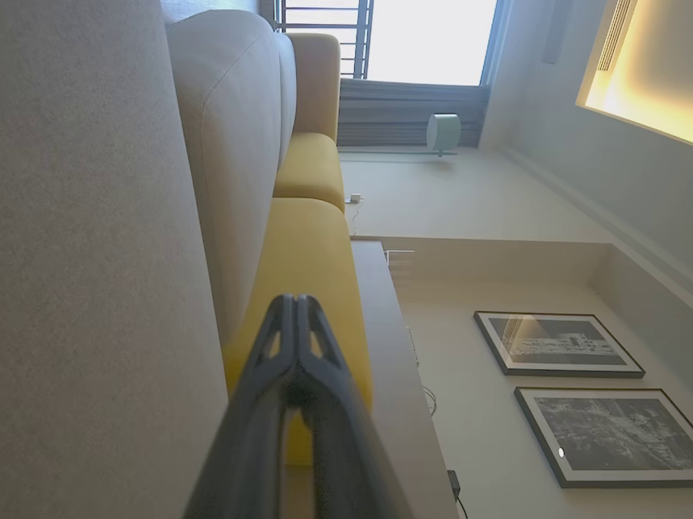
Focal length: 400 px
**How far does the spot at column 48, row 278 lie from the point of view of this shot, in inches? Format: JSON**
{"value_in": 6.7}

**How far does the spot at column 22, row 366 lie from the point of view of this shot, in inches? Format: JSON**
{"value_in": 6.1}

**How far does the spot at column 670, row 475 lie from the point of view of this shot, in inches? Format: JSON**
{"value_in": 54.3}

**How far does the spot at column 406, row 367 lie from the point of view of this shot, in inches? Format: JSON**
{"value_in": 54.0}

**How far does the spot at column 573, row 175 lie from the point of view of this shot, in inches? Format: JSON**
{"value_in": 123.3}

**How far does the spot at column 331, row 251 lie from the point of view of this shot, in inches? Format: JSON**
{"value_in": 56.1}

